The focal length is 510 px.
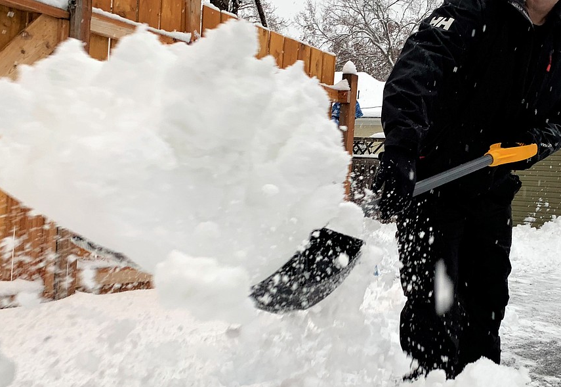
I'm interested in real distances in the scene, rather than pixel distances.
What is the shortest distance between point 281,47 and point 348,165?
2.96 meters

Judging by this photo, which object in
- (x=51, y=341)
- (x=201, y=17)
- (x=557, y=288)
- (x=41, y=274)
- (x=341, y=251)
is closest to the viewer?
(x=341, y=251)

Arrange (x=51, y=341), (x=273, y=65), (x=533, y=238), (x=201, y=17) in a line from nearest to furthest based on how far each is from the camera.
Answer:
(x=273, y=65)
(x=51, y=341)
(x=201, y=17)
(x=533, y=238)

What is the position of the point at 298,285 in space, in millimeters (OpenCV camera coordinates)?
(61, 299, 1682)

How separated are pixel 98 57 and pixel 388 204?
221 cm

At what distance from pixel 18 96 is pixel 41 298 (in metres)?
1.67

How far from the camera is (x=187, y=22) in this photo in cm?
365

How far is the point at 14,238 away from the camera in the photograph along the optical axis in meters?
2.82

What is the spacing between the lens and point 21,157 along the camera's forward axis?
141 centimetres

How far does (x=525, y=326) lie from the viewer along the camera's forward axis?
329 centimetres

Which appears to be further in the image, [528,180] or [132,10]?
[528,180]

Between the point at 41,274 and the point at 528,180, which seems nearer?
the point at 41,274

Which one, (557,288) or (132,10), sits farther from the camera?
(557,288)

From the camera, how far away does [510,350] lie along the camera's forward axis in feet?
9.08

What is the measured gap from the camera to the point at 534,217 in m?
9.81

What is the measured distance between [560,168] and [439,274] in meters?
9.05

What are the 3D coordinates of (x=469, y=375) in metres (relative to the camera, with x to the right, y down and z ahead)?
(0.66, 0.63, 1.75)

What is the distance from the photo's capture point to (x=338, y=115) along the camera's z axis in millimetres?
4907

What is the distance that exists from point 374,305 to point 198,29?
2297 mm

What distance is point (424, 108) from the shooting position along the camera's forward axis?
180 centimetres

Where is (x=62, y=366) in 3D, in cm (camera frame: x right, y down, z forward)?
(-78, 62, 194)

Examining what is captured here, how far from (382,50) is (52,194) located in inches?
1019

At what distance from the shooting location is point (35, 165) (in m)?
1.38
